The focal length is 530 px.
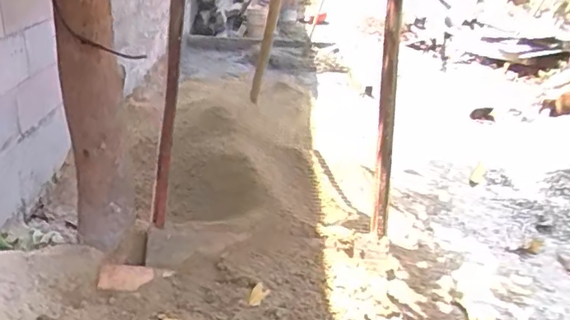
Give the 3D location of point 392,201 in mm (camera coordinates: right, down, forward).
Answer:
(577, 222, 2896)

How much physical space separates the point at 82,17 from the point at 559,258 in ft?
7.623

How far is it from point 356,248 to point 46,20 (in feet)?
5.011

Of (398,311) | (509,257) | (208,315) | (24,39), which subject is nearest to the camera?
(208,315)

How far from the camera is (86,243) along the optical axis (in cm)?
182.2

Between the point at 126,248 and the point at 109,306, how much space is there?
0.208 m

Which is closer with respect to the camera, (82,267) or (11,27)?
(82,267)

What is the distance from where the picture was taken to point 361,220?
233.4 cm

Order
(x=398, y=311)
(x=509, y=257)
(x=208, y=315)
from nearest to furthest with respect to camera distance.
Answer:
(x=208, y=315) → (x=398, y=311) → (x=509, y=257)

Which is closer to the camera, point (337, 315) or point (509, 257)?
point (337, 315)

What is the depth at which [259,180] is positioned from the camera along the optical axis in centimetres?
212.7

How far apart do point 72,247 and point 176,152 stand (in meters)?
0.654

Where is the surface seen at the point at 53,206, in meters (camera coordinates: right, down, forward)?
(-1.028, 0.206, 2.314)

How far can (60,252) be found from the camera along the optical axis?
5.911 feet

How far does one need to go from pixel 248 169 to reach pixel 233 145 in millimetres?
156

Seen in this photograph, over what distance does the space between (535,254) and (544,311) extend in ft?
1.628

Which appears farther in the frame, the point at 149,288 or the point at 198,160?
the point at 198,160

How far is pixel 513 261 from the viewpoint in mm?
2555

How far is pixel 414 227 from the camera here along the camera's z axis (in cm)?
268.8

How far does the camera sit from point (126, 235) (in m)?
1.822

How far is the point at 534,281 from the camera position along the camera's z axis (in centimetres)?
238.7

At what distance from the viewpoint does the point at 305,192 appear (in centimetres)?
239.4

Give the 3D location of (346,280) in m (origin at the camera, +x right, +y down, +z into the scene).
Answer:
(0.220, 0.433, 1.927)
